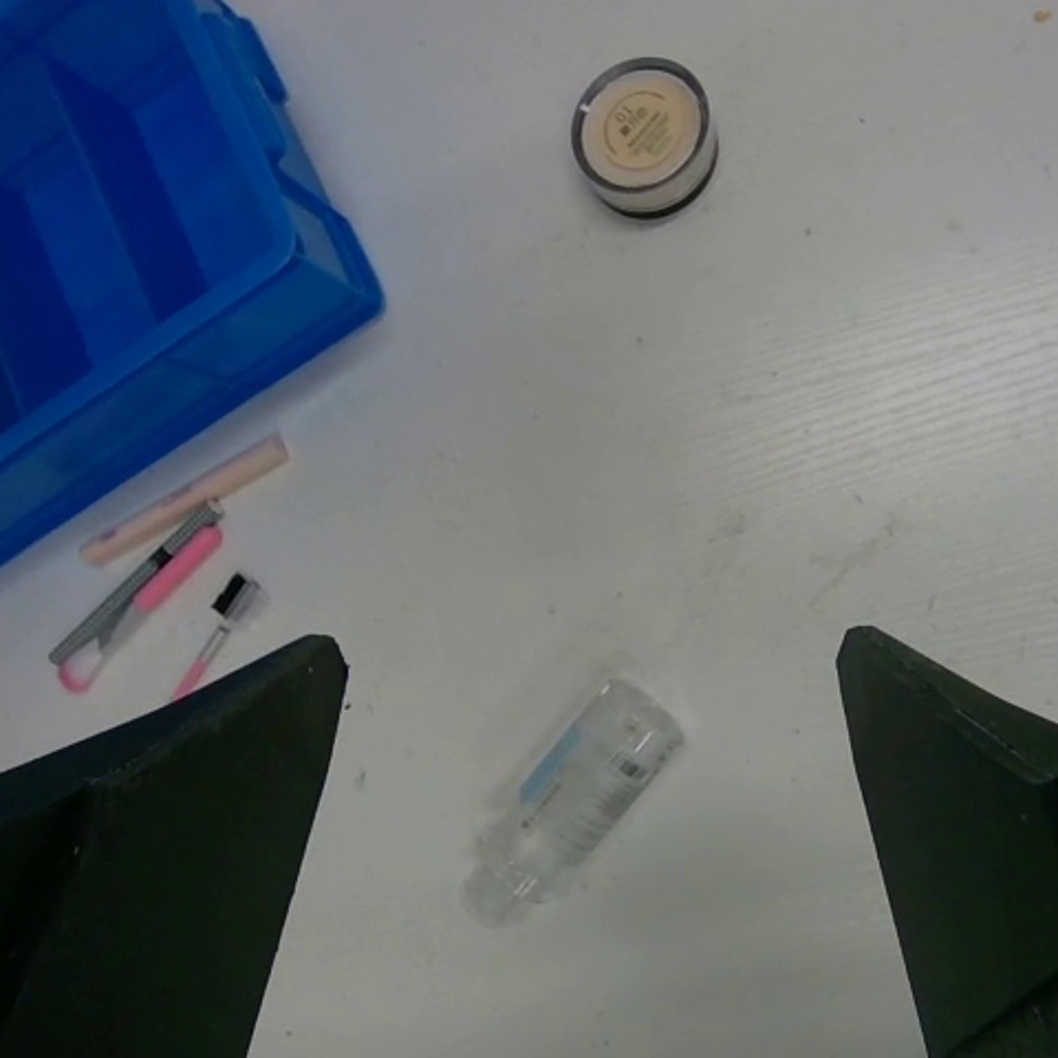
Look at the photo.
* **the small round compact - width:** 6.0 cm
* **3D dist the blue tray seen at (126,232) to the small round compact seen at (642,131):** 25.5 cm
* **the blue tray depth:** 42.0 cm
* **the bottle depth:** 35.2 cm
